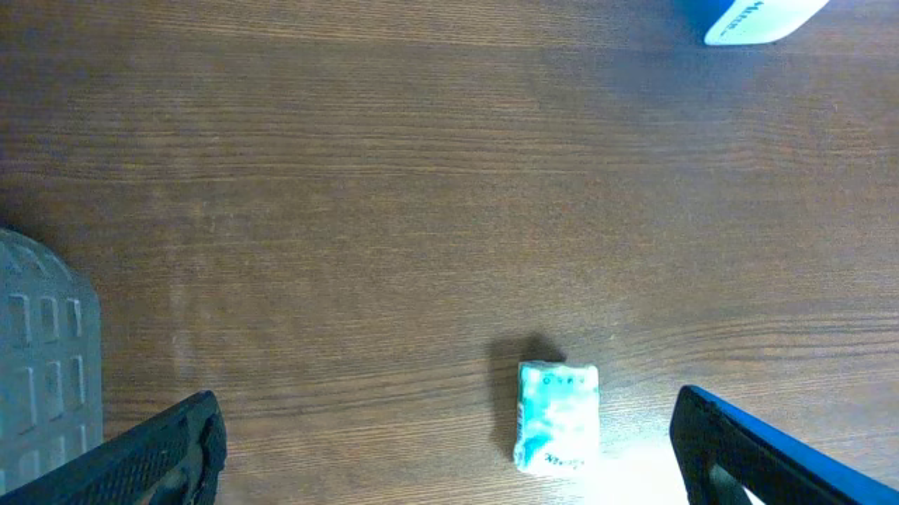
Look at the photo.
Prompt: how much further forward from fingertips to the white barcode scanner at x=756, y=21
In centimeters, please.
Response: 35.0

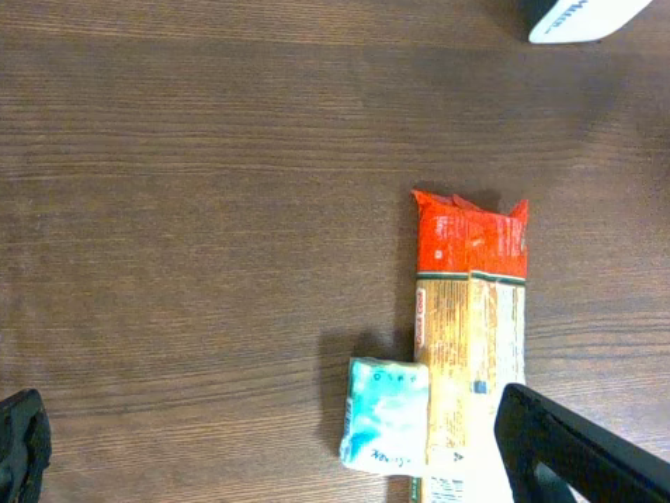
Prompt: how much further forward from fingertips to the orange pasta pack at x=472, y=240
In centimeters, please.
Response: 23.2

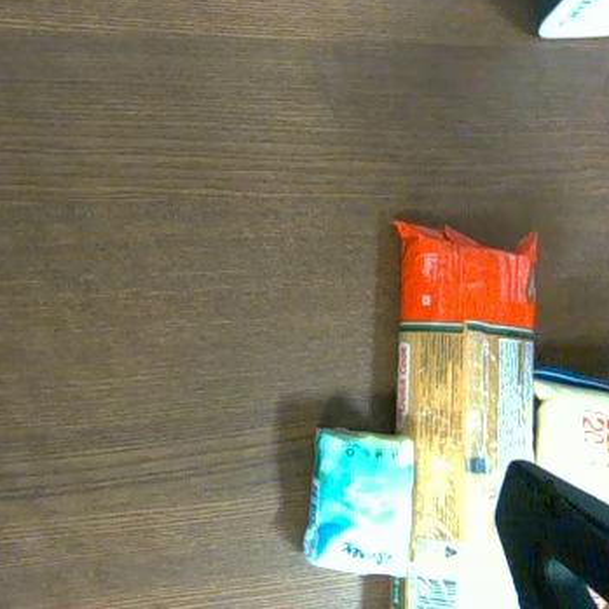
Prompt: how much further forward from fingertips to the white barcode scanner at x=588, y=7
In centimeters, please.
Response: 34.6

